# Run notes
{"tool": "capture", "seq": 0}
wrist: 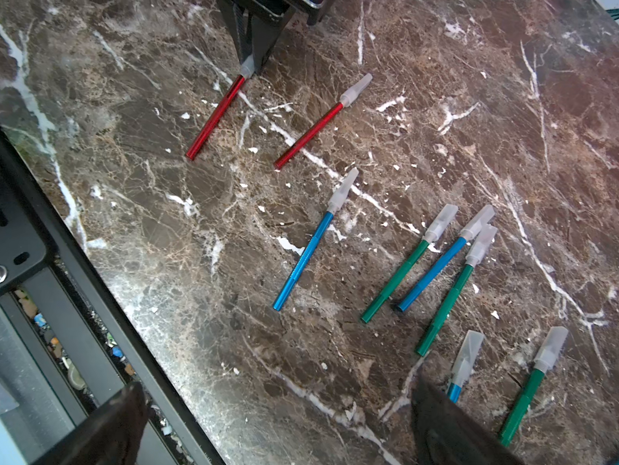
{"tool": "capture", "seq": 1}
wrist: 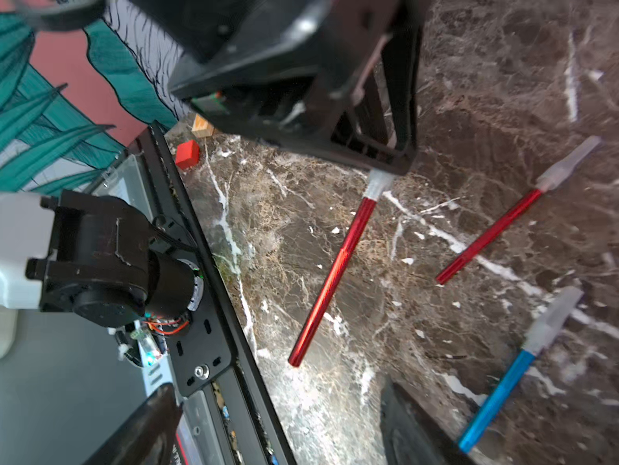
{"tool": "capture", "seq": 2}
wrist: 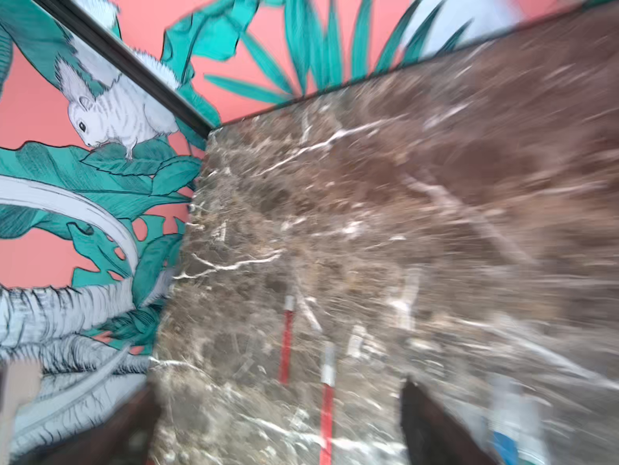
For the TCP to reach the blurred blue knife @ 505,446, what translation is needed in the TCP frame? right 20.8 centimeters, down 17.3 centimeters, forward 7.7 centimeters
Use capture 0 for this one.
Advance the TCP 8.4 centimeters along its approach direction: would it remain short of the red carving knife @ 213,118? yep
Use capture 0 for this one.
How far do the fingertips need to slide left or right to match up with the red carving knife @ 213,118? left 6.0 centimeters
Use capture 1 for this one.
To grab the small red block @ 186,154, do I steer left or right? left
